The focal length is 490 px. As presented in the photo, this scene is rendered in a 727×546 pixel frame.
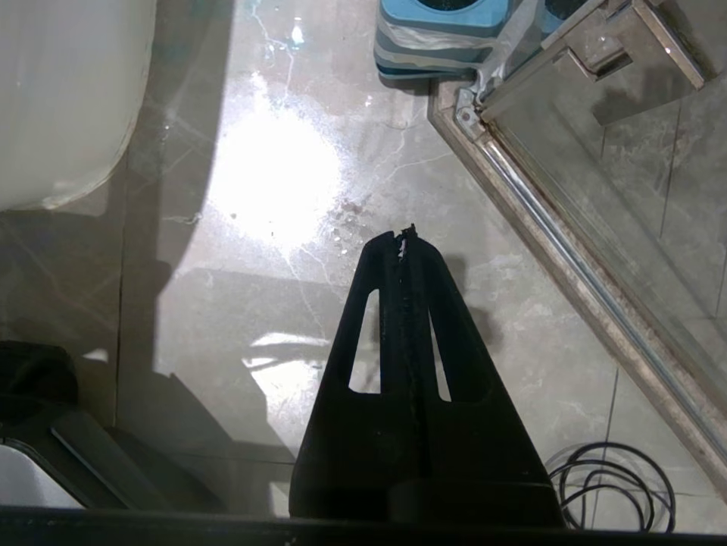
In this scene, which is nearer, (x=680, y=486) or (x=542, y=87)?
(x=542, y=87)

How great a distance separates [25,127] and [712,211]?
2.167 feet

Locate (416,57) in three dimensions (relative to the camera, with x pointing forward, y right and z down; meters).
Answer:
(0.427, 0.047, -0.189)

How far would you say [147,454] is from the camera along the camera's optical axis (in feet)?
1.802

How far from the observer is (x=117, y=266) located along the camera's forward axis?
541 millimetres

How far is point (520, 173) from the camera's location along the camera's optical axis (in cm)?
50.2

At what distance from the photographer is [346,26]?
0.524 metres

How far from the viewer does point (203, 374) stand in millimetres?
555

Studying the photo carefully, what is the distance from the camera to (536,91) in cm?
35.5

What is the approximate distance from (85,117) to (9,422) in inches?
10.27

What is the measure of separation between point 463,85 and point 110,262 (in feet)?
1.397

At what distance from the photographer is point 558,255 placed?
51.9 cm

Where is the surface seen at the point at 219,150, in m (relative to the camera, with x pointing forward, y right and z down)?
(0.531, -0.158, -0.135)

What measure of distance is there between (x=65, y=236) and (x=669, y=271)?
0.673 meters

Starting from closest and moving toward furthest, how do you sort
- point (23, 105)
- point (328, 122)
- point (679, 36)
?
point (679, 36), point (23, 105), point (328, 122)

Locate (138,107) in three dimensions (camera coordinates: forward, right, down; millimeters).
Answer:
(520, -244, -180)

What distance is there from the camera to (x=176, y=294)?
546 millimetres

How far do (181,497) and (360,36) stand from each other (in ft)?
1.772

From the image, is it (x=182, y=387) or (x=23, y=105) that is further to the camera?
(x=182, y=387)

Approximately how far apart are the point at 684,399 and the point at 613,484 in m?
0.133

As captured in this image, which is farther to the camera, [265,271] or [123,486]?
[265,271]

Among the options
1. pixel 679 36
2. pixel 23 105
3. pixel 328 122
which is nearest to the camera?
pixel 679 36

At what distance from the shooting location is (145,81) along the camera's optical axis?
0.517 m
